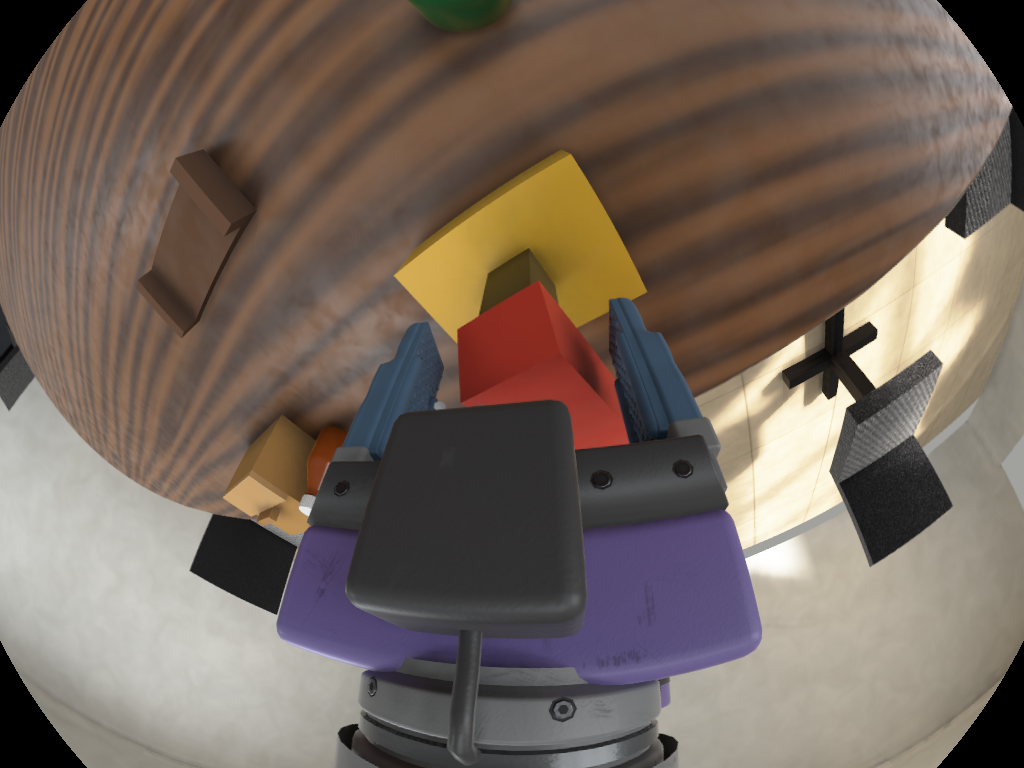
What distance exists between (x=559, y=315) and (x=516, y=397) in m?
0.039

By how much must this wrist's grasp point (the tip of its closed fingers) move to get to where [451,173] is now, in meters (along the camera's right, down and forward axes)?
(-0.046, -0.122, 0.048)

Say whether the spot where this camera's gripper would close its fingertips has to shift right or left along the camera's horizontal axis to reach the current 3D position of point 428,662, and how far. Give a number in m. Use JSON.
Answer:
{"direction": "left", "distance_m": 0.017}

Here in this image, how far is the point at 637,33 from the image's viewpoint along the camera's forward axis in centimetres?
12.8

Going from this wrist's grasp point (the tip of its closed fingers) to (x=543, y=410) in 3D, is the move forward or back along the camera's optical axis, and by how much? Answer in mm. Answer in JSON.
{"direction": "back", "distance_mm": 102}

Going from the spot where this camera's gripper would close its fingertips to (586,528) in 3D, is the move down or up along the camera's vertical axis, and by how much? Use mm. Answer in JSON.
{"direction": "down", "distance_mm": 50}

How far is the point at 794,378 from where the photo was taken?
1.147m

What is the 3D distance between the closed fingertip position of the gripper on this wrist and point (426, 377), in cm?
4.7

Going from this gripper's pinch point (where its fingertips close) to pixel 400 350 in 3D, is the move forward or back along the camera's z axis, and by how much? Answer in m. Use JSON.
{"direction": "back", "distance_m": 0.019}

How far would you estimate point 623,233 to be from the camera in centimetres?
22.9

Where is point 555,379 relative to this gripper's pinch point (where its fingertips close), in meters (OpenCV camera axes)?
(0.012, 0.021, -0.028)

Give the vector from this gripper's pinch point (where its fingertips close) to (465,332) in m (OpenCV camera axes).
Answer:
(-0.025, 0.000, -0.005)

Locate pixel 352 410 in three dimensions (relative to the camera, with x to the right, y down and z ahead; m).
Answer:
(-0.182, 0.030, 0.365)

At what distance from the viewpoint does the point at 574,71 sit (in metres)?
0.153

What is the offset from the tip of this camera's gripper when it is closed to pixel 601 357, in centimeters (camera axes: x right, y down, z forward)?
(7.7, -0.1, 15.0)

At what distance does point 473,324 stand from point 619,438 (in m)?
0.101

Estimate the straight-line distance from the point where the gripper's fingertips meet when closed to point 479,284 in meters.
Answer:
0.070

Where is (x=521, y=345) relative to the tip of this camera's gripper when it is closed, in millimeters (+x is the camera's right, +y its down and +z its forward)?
(0, 8, -29)

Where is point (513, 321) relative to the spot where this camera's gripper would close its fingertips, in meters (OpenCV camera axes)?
(-0.003, -0.002, -0.021)
